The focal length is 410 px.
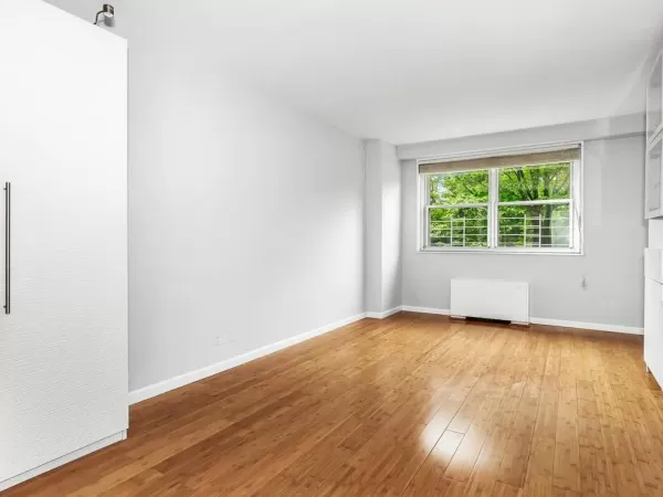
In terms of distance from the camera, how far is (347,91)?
4165mm

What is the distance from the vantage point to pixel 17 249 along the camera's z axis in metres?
1.97

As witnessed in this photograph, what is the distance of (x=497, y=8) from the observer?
266cm

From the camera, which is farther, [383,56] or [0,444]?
[383,56]

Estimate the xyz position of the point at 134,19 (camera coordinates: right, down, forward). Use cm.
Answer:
(-136, -159, 289)

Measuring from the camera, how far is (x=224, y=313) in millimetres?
3722

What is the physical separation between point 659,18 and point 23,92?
3845mm

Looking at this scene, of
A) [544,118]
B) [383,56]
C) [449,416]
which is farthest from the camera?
[544,118]

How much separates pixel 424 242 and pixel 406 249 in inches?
12.9

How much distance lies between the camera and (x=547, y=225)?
5.73 meters

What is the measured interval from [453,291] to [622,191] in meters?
2.52

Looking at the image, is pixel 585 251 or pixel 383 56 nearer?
pixel 383 56

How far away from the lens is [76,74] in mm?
2182

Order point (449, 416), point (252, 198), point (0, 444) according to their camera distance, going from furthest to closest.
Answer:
point (252, 198) → point (449, 416) → point (0, 444)

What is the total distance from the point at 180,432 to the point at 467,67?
3.59 metres

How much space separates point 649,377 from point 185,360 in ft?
12.9

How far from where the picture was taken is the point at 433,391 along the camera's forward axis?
317 cm

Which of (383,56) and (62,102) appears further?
(383,56)

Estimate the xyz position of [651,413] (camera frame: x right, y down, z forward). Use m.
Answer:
(2.16, 1.11, 2.71)

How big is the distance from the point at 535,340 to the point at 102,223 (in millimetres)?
4582

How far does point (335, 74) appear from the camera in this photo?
376cm

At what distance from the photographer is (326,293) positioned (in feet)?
17.2

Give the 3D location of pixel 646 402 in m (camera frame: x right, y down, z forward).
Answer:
(2.28, 1.11, 2.90)
